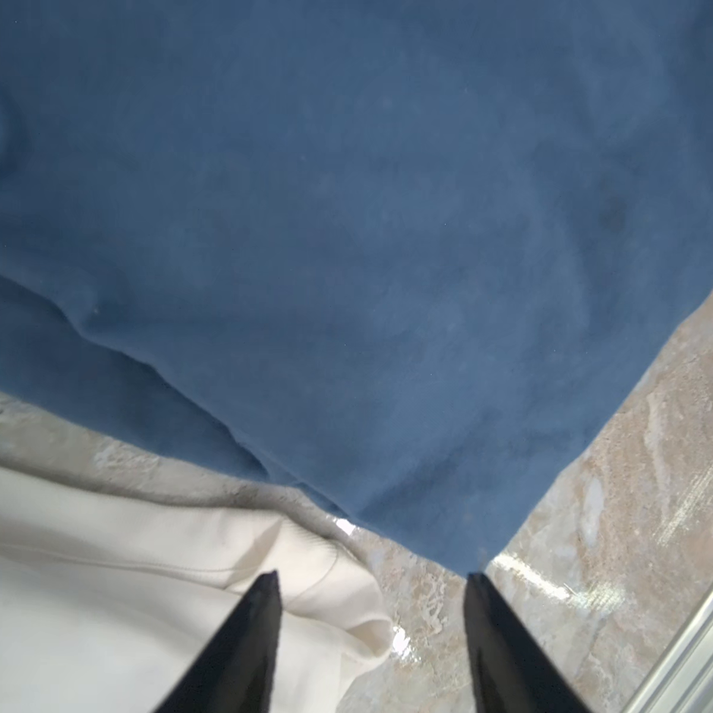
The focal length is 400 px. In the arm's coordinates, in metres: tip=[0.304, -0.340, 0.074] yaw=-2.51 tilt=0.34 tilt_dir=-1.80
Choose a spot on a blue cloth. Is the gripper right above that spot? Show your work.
Blue cloth: at (337, 243)
Where the gripper would land: (344, 493)
Error right in the image ≈ 0.001 m
Error up in the image ≈ 0.075 m
Image right, in the arm's axes = (cos(yaw), sin(yaw)) = (cos(-2.51), sin(-2.51)) = (-0.807, -0.590)
Image up, in the arm's axes = (-sin(yaw), cos(yaw)) = (0.590, -0.807)
Move = error right × image right + error up × image up = 0.001 × (-0.807, -0.590) + 0.075 × (0.590, -0.807) = (0.043, -0.061) m
Goal = tip + move = (0.304, -0.340) + (0.043, -0.061) = (0.347, -0.401) m
Distance to move = √(0.043² + (-0.061)²) = 0.075 m
Lined up (within 0.02 m)? 0.075 ≥ 0.02, so no
